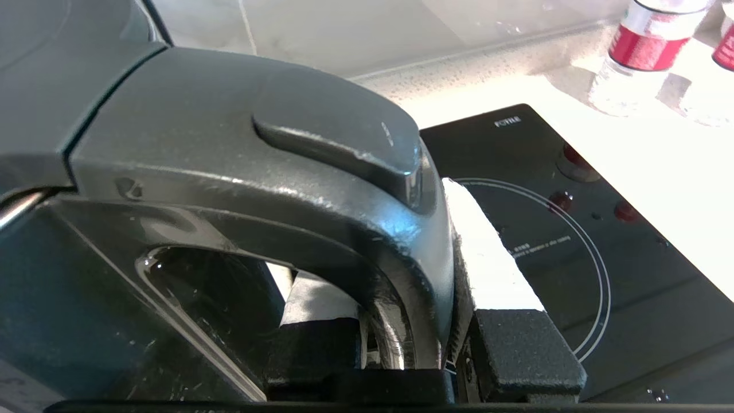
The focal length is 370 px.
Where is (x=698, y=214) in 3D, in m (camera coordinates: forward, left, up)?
(0.342, -0.307, -0.003)

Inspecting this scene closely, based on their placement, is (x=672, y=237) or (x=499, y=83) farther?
(x=499, y=83)

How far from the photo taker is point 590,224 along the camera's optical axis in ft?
1.087

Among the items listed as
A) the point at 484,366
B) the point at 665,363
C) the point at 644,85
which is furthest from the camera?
the point at 644,85

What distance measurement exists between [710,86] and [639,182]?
0.134 meters

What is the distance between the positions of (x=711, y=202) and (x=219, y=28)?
495mm

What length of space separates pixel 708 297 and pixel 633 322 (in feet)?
0.218

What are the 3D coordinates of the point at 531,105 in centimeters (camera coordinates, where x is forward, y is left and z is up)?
(45.3, -20.1, 12.9)

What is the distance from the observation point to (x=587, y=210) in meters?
0.340

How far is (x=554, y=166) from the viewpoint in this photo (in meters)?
0.377

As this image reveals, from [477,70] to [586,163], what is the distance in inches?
7.09

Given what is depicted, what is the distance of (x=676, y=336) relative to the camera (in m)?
0.267

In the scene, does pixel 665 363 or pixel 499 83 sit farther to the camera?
pixel 499 83

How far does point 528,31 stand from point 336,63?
9.95 inches

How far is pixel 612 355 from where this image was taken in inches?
10.25

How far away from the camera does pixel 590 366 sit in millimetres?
257

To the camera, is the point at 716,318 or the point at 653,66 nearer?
the point at 716,318

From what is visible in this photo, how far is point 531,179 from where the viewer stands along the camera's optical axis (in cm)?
36.7

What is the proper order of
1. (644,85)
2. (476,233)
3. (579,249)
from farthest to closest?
(644,85) > (579,249) > (476,233)

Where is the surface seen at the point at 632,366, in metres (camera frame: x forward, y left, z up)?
(0.255, -0.183, -0.107)

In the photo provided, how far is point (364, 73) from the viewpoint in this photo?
43.9cm

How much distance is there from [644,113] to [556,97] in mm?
101

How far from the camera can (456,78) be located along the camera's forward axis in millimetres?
465
